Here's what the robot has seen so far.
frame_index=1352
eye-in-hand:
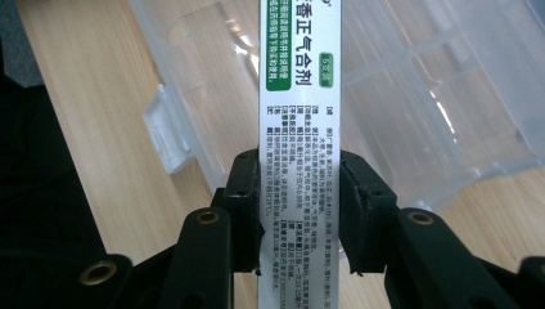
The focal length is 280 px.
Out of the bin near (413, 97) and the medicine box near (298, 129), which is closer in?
medicine box
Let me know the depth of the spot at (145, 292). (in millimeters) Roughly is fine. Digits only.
62
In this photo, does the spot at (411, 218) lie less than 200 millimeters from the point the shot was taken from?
Yes
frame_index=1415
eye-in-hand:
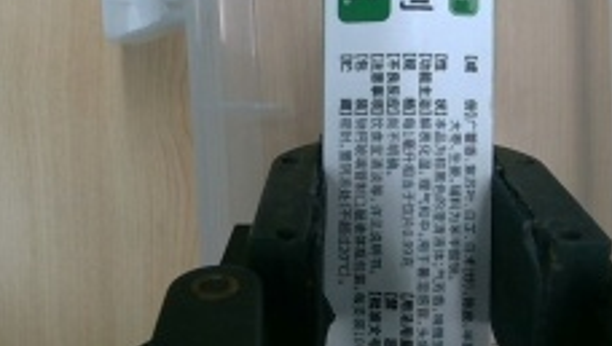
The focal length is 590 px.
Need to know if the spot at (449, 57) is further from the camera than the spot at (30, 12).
No
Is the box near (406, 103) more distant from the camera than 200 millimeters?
No
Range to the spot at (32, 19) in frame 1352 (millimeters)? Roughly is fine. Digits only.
339
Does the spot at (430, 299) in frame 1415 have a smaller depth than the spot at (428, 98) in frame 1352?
Yes
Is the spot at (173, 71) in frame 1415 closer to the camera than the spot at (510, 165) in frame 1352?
Yes
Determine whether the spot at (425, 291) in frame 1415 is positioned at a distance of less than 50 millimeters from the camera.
No
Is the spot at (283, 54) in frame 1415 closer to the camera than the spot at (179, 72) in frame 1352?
Yes
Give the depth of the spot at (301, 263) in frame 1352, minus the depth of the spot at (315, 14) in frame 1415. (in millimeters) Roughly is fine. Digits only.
-163
